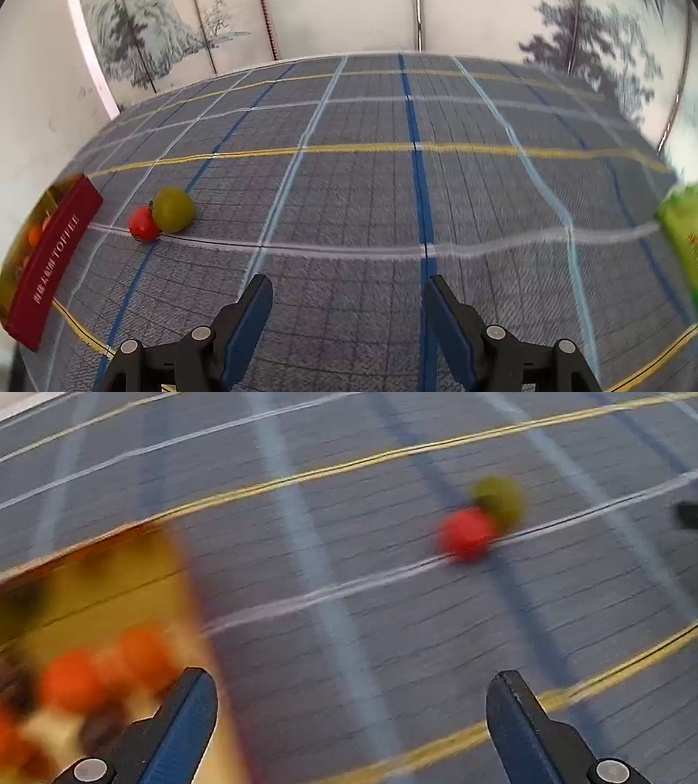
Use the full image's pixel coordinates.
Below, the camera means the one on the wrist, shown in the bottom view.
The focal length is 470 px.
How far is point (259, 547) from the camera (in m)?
0.297
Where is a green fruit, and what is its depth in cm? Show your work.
Pixel: (497, 499)
Edges: (480, 478), (519, 523)
Apparent size = √((519 - 480)² + (523 - 478)²) = 60 px
Physical size ≈ 3.6 cm
Distance = focal length × physical size / apparent size = 470 × 3.6 / 60 = 28.2 cm
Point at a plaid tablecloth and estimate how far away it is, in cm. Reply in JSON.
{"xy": [348, 645], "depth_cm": 24.3}
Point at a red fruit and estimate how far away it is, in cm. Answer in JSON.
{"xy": [466, 534], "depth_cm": 25.8}
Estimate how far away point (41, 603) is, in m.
0.250
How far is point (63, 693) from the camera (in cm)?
19.9
